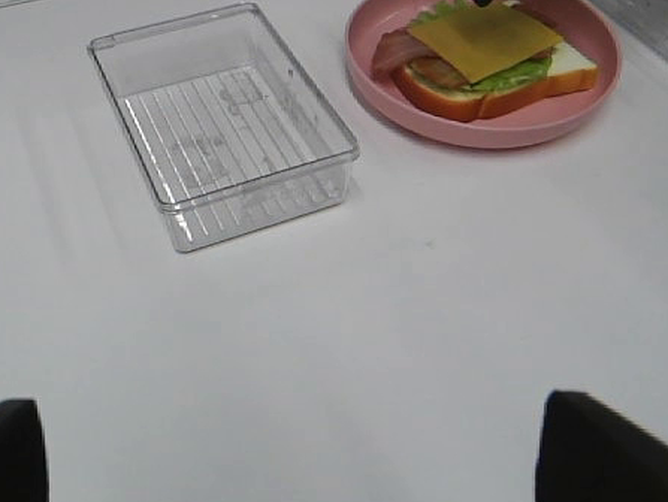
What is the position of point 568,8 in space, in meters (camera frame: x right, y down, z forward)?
(0.189, -0.197, 0.616)

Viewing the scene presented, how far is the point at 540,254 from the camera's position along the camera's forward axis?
0.480 m

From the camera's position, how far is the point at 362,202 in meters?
0.505

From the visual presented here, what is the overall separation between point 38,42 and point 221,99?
176 millimetres

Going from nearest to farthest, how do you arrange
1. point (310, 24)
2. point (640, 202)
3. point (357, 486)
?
point (357, 486) → point (640, 202) → point (310, 24)

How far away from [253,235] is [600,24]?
33.1 centimetres

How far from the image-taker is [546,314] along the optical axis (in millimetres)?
449

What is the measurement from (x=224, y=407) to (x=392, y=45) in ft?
1.036

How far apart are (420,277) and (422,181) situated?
8.6 cm

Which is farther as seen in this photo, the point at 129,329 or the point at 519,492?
the point at 129,329

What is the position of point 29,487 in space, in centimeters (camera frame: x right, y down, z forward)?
(-4.6, 3.6, 10.9)

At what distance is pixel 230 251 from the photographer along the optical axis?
0.472 metres

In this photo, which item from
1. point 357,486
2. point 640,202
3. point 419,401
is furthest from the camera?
point 640,202

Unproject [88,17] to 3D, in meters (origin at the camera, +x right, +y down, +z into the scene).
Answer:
(-0.215, -0.205, 0.639)

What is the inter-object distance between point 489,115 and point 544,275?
146mm

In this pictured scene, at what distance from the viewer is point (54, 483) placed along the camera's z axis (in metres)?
0.365

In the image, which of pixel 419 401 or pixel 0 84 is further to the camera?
pixel 0 84

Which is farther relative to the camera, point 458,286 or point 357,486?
point 458,286

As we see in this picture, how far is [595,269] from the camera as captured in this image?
1.556ft

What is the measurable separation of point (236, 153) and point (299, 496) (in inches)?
10.24

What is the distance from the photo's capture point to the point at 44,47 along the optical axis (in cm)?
60.9

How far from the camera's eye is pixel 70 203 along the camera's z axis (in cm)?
49.3

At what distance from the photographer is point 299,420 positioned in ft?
1.297
